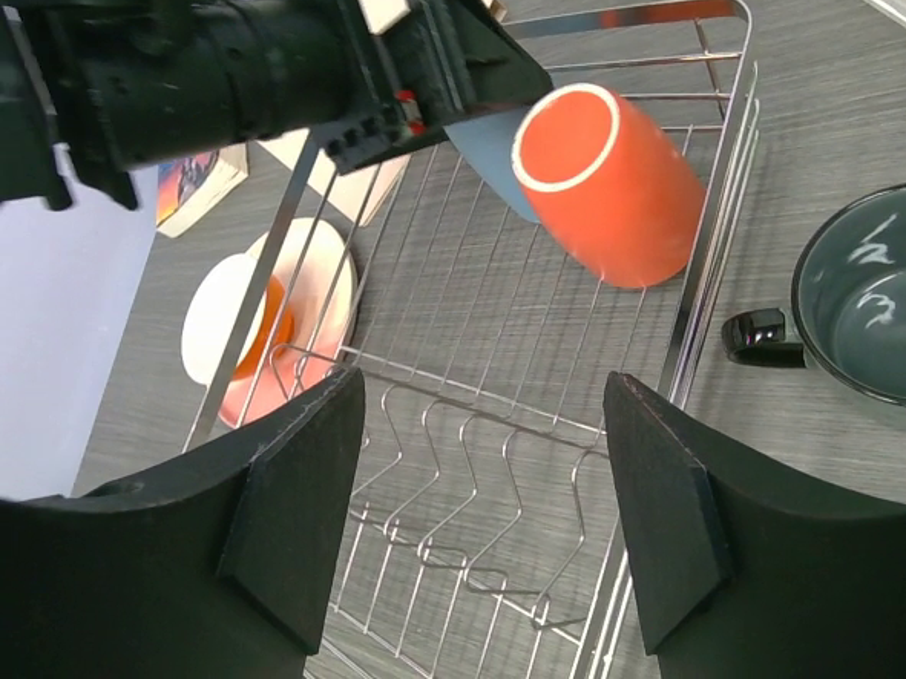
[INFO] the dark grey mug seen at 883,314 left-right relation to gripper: right
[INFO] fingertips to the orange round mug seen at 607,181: 6.2 inches
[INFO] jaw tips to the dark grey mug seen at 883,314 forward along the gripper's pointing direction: 4.1 inches
